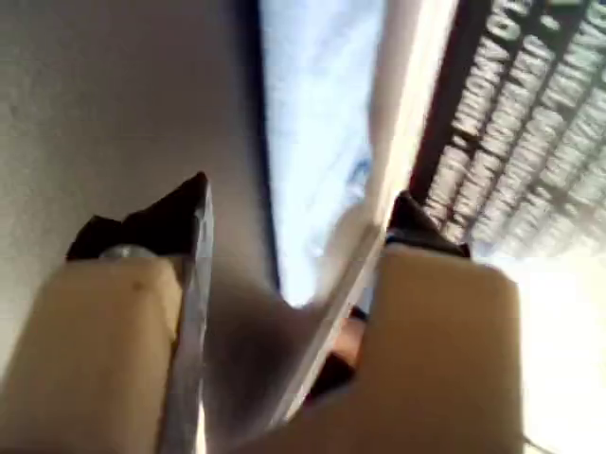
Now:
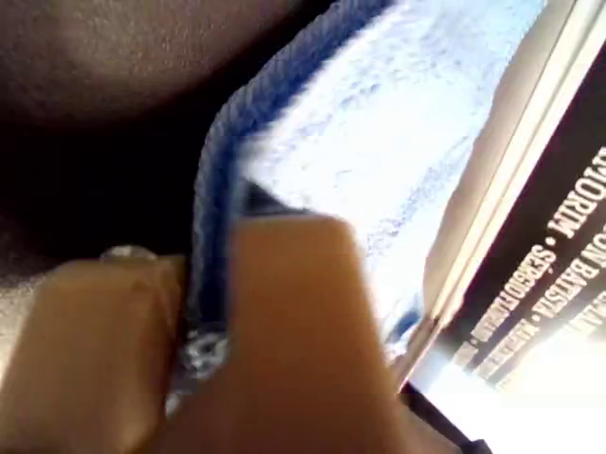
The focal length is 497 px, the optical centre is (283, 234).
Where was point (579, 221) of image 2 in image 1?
[477, 117]
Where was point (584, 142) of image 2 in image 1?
[470, 46]
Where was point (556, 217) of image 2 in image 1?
[459, 117]
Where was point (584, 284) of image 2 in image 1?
[490, 173]
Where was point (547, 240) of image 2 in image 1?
[456, 141]
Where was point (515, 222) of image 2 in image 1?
[430, 131]
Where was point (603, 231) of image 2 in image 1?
[495, 120]
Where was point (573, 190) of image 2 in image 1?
[468, 90]
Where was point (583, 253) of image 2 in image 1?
[484, 144]
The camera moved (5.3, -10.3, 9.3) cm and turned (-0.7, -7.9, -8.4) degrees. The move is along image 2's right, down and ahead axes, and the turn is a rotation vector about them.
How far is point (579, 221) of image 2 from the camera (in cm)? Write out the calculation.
Same point in image 1: (477, 117)
Lens distortion: small
Corrected for the turn = (477, 117) rotated by (0.7, 7.9, 8.4) degrees = (579, 139)
Parallax in y = 139 − 221 = -82 px
Pixels from centre = 139 − 234 = -95 px
Depth = (focal length × move down − pixels from centre × move ahead) / parallax = (497 × (-10.3) − (-95) × 9.3) / (-82) = (-5119.1 − (-883.5)) / (-82) = -4235.6 / (-82) = 51.7 cm
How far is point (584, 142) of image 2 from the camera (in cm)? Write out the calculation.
Same point in image 1: (470, 46)
Lens distortion: small
Corrected for the turn = (470, 46) rotated by (0.7, 7.9, 8.4) degrees = (583, 63)
Parallax in y = 63 − 142 = -79 px
Pixels from centre = 63 − 234 = -171 px
Depth = (focal length × move down − pixels from centre × move ahead) / parallax = (497 × (-10.3) − (-171) × 9.3) / (-79) = (-5119.1 − (-1590.3)) / (-79) = -3528.8 / (-79) = 44.7 cm
